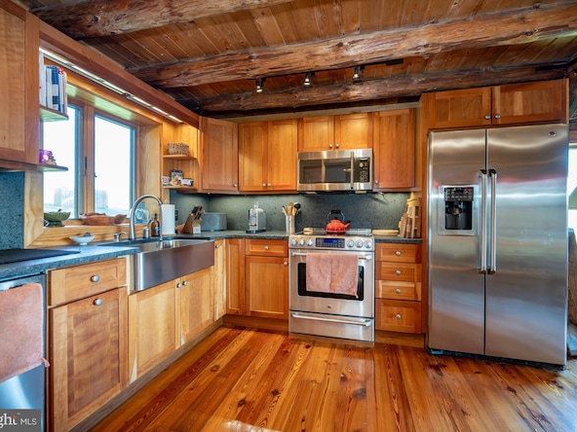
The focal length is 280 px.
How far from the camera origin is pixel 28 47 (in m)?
1.45

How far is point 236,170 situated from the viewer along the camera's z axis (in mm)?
3368

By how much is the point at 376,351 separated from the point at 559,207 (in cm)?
183

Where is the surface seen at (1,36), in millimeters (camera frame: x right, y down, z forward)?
(-1382, -864, 1333)

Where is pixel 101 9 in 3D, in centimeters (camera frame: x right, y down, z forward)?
(-115, -127, 171)

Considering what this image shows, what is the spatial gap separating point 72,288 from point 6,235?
0.63 m

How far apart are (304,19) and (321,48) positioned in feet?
0.86

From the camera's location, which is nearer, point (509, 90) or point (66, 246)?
point (66, 246)

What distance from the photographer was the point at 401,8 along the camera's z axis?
1.80m

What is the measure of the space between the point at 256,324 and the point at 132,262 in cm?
166

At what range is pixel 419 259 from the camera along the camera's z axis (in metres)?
2.57

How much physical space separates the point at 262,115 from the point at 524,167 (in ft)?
8.58

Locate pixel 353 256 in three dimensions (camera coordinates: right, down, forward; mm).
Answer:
(587, 371, 2601)

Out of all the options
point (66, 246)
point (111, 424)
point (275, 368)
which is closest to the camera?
point (111, 424)

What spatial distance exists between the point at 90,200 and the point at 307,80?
208 cm

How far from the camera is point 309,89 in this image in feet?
9.57

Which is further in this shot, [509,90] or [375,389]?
[509,90]

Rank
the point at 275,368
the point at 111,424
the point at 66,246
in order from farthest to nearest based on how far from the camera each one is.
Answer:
the point at 275,368 > the point at 66,246 > the point at 111,424

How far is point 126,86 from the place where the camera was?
7.18 ft

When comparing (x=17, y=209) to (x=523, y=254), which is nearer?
(x=17, y=209)

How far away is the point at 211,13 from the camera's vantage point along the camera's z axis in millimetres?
1652

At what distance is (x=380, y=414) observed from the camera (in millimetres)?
1680

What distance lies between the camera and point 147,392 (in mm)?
1858
